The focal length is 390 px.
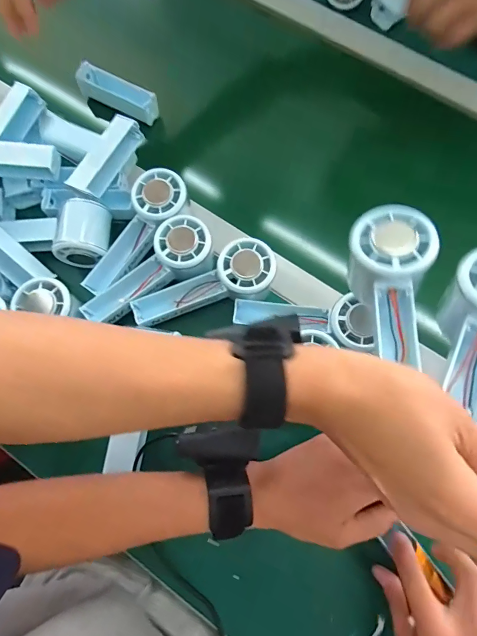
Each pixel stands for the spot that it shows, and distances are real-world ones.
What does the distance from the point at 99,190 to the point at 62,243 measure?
0.075 meters

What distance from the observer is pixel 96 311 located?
1.315 feet

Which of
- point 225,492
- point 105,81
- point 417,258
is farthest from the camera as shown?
point 105,81

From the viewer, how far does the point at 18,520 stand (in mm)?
294

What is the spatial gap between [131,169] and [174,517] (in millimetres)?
381

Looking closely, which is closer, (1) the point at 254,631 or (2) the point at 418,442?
(2) the point at 418,442

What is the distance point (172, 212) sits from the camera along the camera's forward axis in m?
0.399

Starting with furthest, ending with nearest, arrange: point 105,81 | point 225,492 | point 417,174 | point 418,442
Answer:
point 417,174, point 105,81, point 225,492, point 418,442

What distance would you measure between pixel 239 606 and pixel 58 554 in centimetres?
17.8

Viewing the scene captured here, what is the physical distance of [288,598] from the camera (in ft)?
1.194

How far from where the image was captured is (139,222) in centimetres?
41.8

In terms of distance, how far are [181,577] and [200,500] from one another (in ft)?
0.334

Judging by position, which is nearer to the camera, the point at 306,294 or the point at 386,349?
the point at 386,349

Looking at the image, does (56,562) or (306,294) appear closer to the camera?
(56,562)

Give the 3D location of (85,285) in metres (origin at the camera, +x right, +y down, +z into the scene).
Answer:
(-0.162, -0.034, 0.408)

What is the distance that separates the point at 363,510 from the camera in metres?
0.300

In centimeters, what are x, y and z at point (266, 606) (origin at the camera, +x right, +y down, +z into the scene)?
(2.6, 26.9, 36.1)

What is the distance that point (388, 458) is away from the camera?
19.9 cm

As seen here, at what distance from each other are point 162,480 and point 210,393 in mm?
145

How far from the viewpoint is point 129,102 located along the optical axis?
1.534 ft

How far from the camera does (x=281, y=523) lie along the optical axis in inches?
12.15

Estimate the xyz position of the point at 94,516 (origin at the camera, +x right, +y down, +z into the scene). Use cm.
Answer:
(-11.0, 15.2, 29.6)

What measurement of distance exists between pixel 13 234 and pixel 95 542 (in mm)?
327
